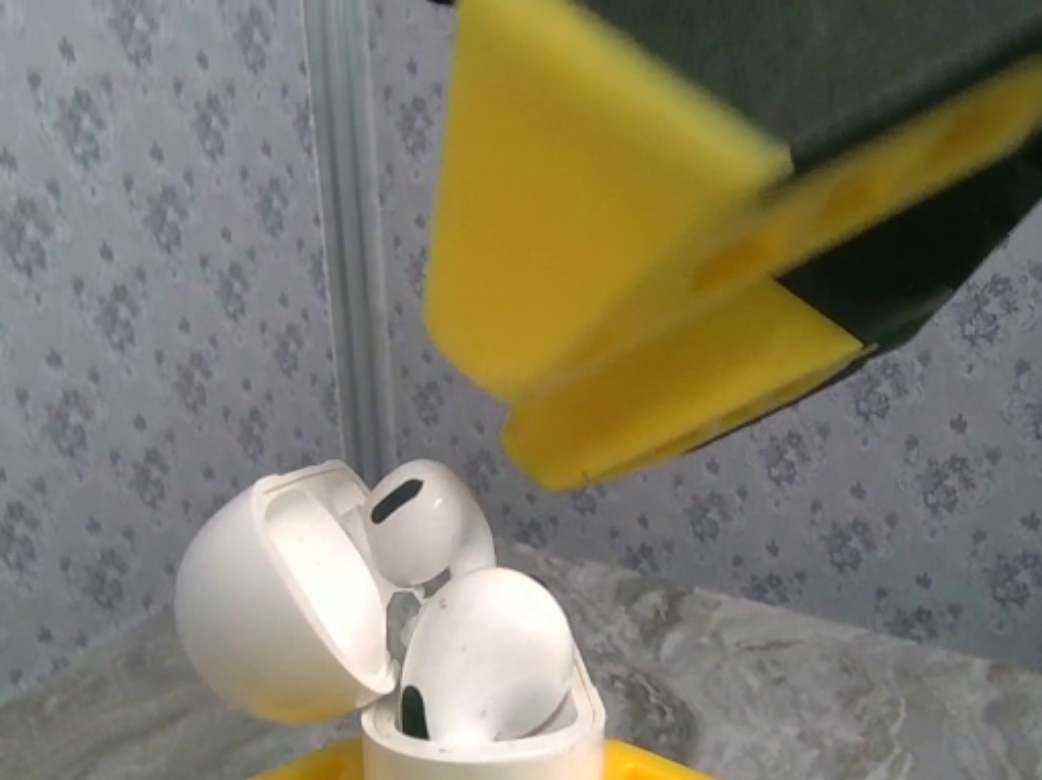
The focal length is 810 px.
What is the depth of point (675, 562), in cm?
73.8
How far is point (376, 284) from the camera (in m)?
0.793
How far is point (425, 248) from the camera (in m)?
0.757
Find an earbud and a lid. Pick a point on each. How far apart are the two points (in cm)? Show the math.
Earbud: at (489, 658), depth ≈ 6.7 cm
Lid: at (280, 597), depth ≈ 6.0 cm
Difference across the image ≈ 1.7 cm
Depth difference = 6.7 - 6.0 = 0.7 cm
Distance = √(difference across the image² + depth difference²) = √(1.7² + 0.7²) = 1.8 cm
